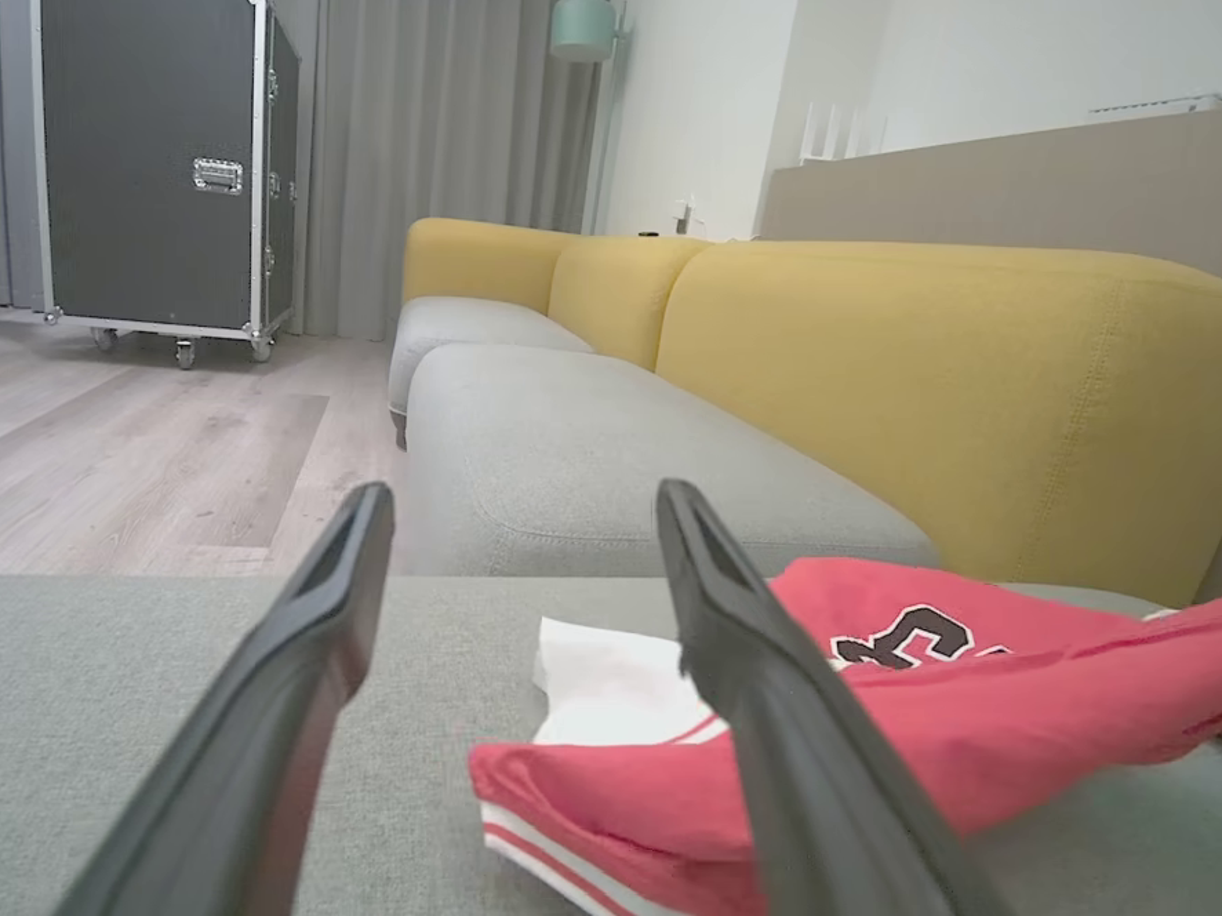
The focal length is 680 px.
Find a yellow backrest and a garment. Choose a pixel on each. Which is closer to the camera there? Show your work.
Yellow backrest: at (1025, 386), depth ≈ 73.6 cm
Garment: at (1055, 690), depth ≈ 23.3 cm
Depths: 23.3 < 73.6
Answer: garment
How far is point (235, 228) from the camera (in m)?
2.340
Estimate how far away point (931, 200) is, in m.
1.295
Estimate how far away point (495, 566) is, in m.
0.662
